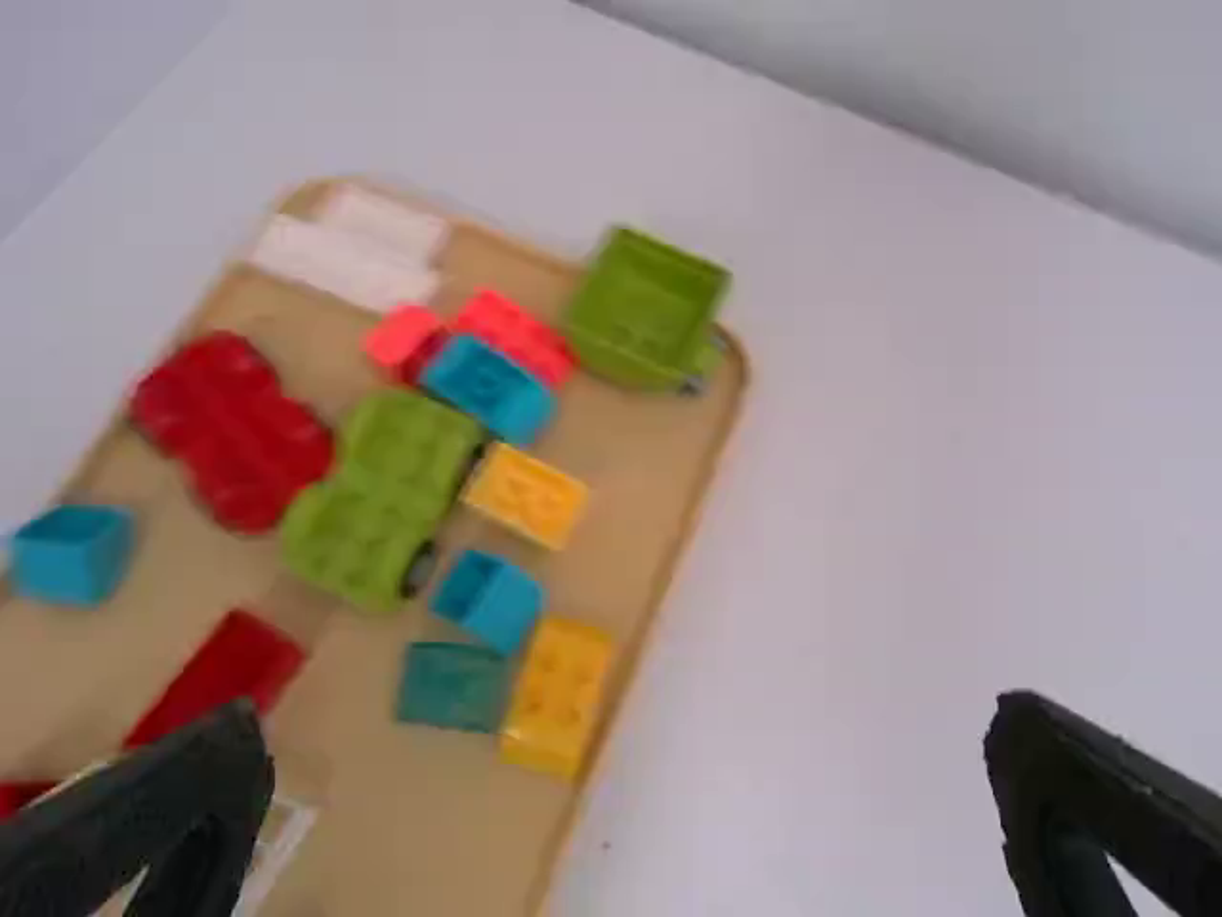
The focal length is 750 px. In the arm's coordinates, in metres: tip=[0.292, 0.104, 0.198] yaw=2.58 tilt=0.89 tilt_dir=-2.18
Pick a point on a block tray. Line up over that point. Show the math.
Block tray: pixel (447, 822)
Going straight down, the gripper lands at: (598, 789)
Error right in the picture ≈ -0.061 m
Error up in the picture ≈ -0.012 m
Picture right, in the arm's axes = (cos(yaw), sin(yaw)) = (cos(2.58), sin(2.58)) = (-0.846, 0.533)
Picture up, in the arm's axes = (-sin(yaw), cos(yaw)) = (-0.533, -0.846)
Move = error right * picture right + error up * picture up = -0.061 * (-0.846, 0.533) + (-0.012) * (-0.533, -0.846) = (0.058, -0.022) m
New position = tip + move = (0.292, 0.104) + (0.058, -0.022) = (0.350, 0.082) m
Distance to move = sqrt(0.058^2 + (-0.022)^2) = 0.062 m
Already lined up (within 0.02 m)? 0.062 >= 0.02, so no
